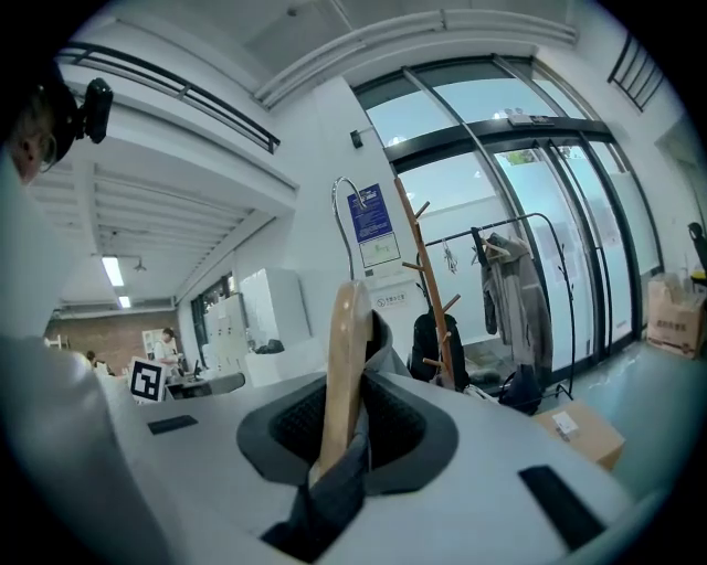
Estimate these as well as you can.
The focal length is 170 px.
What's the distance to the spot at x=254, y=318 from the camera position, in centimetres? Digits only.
133.8
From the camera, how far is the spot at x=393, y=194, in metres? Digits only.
1.237
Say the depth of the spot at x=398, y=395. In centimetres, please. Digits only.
7.3
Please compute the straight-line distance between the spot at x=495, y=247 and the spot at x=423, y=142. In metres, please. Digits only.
1.374
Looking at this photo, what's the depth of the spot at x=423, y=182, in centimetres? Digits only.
150.1
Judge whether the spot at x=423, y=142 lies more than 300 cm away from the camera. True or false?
false
